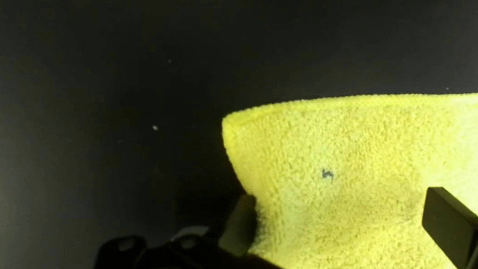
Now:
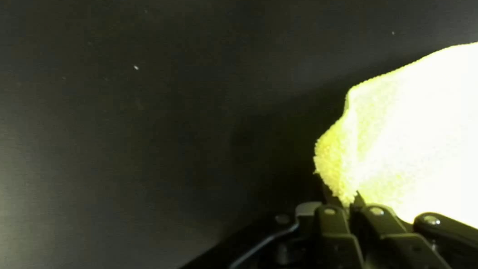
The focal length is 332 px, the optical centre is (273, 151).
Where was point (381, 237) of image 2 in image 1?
on the gripper
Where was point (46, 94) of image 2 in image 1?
[45, 162]
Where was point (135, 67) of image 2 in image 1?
[152, 131]
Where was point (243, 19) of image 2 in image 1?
[279, 76]
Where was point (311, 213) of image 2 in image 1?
on the gripper
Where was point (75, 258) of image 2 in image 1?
out of view
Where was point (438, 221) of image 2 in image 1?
on the gripper
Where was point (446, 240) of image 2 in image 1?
on the gripper
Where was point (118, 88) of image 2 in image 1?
[131, 155]
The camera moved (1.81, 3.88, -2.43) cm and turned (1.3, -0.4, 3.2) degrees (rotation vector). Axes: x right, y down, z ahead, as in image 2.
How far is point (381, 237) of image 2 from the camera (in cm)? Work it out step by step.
In image 1: it moves with the camera, so can't triangulate
Depth by eye ~ 10.8 cm
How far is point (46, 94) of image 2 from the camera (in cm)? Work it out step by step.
In image 1: (45, 162)
Lens distortion: small
Without the rotation = (45, 162) rotated by (-1.3, 0.4, -3.2) degrees = (49, 182)
Shift in y = 182 - 94 = 88 px
Pixels from centre = 182 - 151 = 31 px
Depth = (focal length * move down - pixels from centre * move ahead) / shift = (332 * 3.88 - 31 * (-2.43)) / 88 = (1288.16 - (-75.33)) / 88 = 1363.49 / 88 = 15.5 cm
